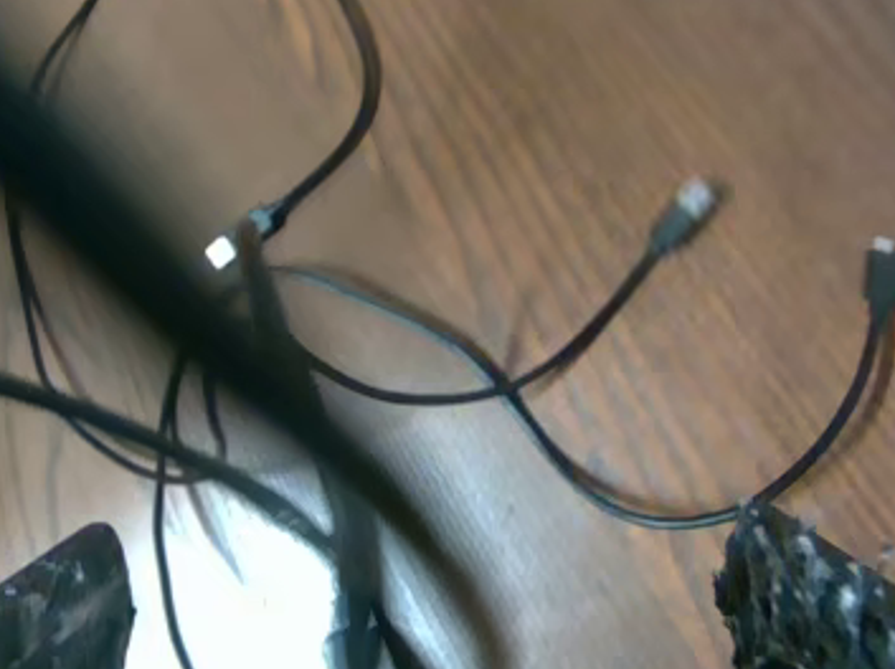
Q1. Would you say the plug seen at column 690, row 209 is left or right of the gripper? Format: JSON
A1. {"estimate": "right"}

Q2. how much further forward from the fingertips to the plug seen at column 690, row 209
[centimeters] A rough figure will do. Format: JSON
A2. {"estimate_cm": 27}

